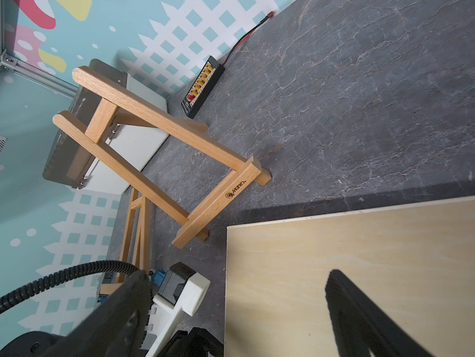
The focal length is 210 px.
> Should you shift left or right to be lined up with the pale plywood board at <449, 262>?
Easy: right.
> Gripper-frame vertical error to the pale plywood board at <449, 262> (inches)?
It's 2.3 inches down in the gripper's frame.
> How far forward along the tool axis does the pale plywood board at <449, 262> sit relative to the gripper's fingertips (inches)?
Still 2.5 inches.
